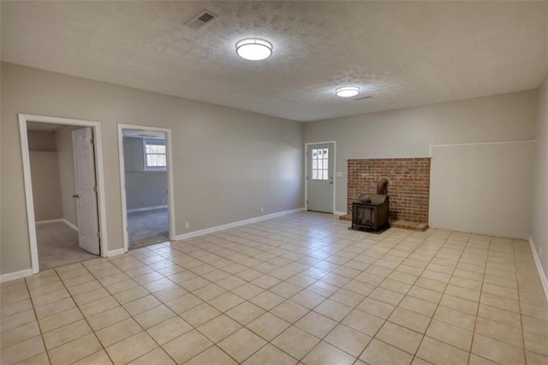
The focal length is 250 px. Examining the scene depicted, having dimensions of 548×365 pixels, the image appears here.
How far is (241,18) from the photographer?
2.23 metres

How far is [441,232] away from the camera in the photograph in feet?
17.0

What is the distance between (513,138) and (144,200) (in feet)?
30.9

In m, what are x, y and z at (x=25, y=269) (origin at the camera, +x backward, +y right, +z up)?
(-3.34, -3.28, -1.15)

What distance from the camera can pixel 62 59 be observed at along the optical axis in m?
3.07

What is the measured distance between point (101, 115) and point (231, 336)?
374cm

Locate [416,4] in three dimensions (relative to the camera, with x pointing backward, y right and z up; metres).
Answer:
(-2.04, 1.15, 1.43)

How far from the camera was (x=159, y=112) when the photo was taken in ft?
15.0

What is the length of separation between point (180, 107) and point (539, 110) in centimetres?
616

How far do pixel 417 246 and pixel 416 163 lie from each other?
216 centimetres

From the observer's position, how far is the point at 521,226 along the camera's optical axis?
459 centimetres

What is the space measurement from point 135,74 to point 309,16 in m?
2.66

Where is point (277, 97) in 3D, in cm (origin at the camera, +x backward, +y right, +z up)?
(-483, 7, 163)

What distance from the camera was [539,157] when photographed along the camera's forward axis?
12.8 ft

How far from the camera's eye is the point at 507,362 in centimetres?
183

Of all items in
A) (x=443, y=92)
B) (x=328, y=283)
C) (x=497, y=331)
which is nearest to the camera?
(x=497, y=331)

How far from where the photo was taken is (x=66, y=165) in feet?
20.0

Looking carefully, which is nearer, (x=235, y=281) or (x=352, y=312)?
(x=352, y=312)

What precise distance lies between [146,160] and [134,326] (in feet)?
23.3

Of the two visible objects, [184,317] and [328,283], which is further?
[328,283]

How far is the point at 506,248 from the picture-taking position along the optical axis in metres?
4.20

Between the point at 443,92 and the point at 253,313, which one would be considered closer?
the point at 253,313

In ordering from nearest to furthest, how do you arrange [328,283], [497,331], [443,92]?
1. [497,331]
2. [328,283]
3. [443,92]
